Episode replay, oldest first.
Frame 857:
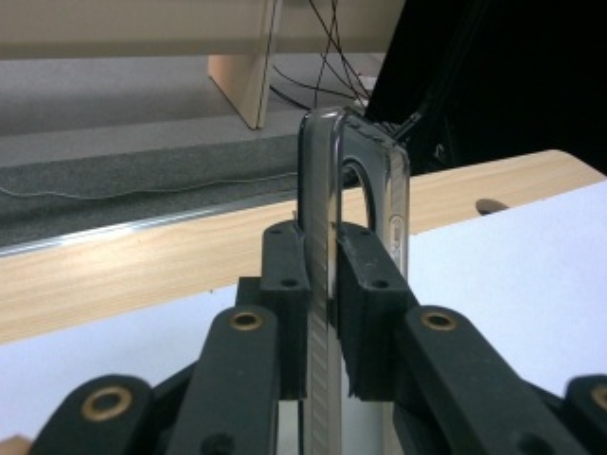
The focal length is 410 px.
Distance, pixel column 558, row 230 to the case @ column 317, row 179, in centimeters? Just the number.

43.5

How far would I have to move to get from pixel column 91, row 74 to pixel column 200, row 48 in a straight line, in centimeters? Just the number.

80.0

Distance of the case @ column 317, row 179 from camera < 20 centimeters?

Yes.

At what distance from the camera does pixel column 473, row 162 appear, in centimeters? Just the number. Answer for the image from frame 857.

142.8

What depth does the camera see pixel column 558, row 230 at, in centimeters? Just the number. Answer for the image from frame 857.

44.8

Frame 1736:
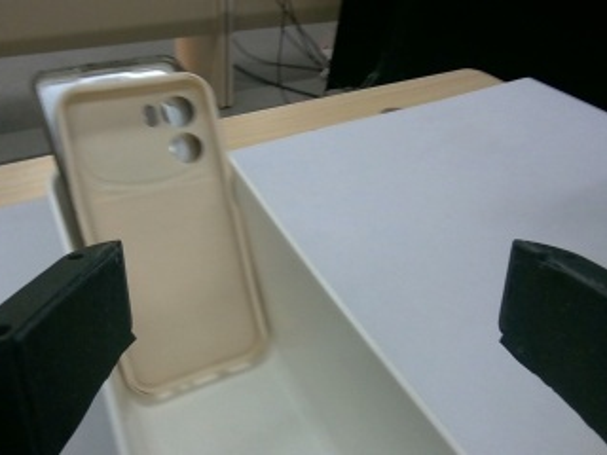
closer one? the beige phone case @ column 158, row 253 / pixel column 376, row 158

beige phone case @ column 158, row 253

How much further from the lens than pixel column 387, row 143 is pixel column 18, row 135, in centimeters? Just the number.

113.6

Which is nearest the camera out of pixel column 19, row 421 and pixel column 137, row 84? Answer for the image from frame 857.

pixel column 19, row 421

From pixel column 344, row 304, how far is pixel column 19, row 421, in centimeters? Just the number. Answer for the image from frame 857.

22.5

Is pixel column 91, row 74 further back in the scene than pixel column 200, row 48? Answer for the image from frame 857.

Yes.

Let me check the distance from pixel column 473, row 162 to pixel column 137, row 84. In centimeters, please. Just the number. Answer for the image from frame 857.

152.5

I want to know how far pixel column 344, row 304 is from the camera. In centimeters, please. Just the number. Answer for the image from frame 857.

9.3

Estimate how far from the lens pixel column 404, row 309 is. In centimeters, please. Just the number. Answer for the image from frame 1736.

29.6

